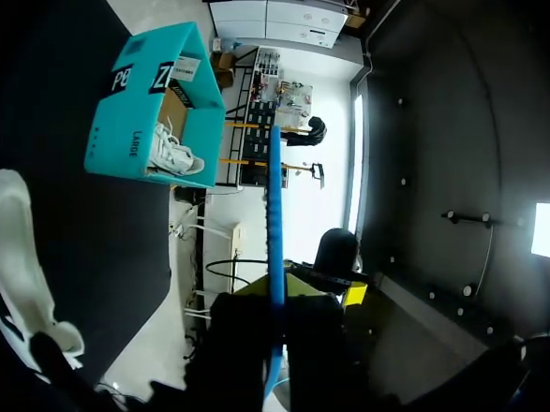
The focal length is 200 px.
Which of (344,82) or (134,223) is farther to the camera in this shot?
(344,82)

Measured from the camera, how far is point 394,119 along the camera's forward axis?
297.5 centimetres

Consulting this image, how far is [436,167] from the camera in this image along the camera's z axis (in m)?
2.140

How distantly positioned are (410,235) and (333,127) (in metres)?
2.283

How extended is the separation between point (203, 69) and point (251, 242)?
2937mm

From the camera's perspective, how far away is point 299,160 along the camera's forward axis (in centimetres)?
315.2

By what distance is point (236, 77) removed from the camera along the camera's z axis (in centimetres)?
297.3

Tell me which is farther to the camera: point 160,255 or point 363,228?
point 363,228

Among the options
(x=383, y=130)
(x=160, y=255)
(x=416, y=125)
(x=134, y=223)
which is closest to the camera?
(x=134, y=223)

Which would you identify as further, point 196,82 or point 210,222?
point 210,222

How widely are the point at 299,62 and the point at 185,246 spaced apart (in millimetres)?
3636

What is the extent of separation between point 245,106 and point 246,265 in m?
2.489

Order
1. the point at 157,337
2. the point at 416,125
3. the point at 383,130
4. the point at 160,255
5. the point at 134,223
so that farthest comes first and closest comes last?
1. the point at 383,130
2. the point at 416,125
3. the point at 157,337
4. the point at 160,255
5. the point at 134,223

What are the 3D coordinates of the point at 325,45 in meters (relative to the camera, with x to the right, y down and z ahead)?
(0.817, -2.624, 2.349)

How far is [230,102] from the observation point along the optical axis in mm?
2999

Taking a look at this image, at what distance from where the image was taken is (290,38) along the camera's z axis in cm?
226.9

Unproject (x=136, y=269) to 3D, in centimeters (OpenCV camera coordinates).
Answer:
(-35.9, 16.4, 39.9)

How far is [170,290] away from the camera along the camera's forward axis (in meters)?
2.076

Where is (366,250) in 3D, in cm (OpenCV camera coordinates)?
(159.6, 77.7, 311.6)

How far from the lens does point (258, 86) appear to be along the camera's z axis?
108.08 inches

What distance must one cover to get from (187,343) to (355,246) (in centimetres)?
342.3

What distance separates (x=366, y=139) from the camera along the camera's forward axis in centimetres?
287.9

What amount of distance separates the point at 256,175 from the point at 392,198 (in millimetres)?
2403
